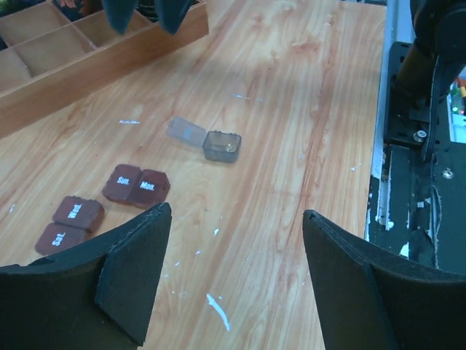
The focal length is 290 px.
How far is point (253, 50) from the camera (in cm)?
43.3
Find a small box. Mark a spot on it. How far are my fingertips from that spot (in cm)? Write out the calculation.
Where the fingertips would meet: at (236, 213), depth ~ 14.9 cm
Small box: at (220, 146), depth ~ 30.9 cm
Forward = object depth - fingertip depth = 30.9 - 14.9 = 16.0 cm
Right of the fingertips ~ -1.7 cm
Down from the fingertips ~ -5.3 cm
Total distance = sqrt(forward**2 + right**2 + down**2) = sqrt(16.0**2 + (-1.7)**2 + (-5.3)**2) = 16.9 cm
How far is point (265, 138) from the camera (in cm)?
33.9
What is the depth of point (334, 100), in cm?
37.1
